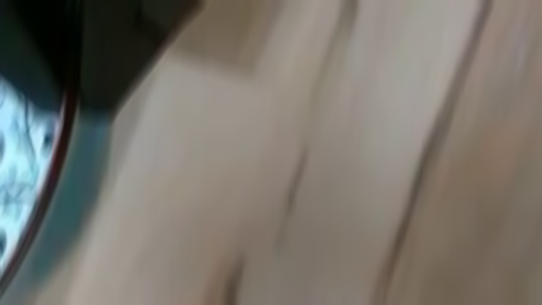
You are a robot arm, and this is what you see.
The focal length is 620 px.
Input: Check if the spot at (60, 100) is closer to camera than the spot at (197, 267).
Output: Yep.
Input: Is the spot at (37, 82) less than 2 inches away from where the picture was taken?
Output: Nope.
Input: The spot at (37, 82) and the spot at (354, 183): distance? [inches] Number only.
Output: 5.0
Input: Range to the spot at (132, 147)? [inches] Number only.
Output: 8.2
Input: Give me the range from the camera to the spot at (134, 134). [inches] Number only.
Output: 8.2
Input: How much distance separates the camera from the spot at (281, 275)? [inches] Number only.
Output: 7.6
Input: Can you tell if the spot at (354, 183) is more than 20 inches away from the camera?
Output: Nope.
